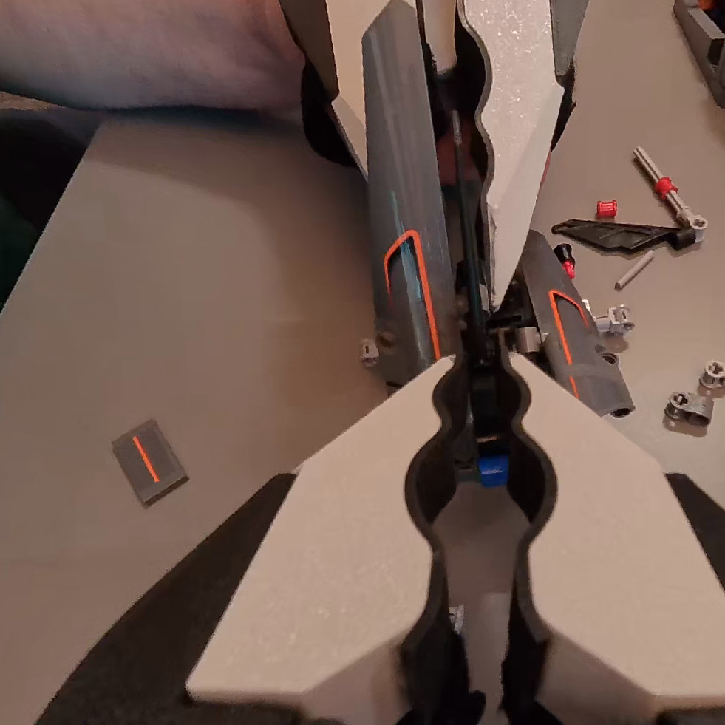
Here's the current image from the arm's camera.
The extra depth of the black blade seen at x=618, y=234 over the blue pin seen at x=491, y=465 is 9.8 cm.
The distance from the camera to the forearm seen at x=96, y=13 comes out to 34.0 cm.
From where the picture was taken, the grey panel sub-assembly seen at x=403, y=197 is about 15.0 cm away.
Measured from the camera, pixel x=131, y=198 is 33.9 cm away.
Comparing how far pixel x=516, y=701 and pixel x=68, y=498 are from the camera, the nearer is pixel x=516, y=701.
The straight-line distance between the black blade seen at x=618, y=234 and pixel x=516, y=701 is 18.9 cm.
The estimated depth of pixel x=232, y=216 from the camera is 31.4 cm.
